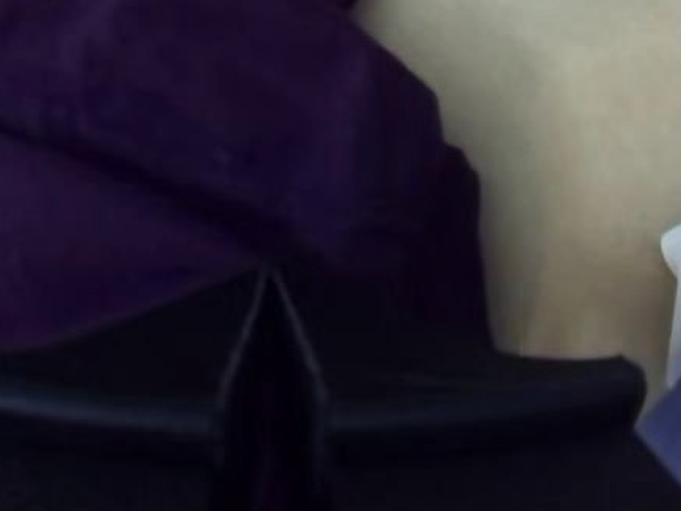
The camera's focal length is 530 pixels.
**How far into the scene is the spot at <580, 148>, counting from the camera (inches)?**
5.6

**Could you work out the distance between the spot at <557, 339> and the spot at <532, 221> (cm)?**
3.6

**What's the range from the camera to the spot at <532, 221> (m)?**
0.149

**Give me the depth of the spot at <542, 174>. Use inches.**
5.8

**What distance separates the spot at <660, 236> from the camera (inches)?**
5.5

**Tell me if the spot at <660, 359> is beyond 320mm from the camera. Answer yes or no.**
No.

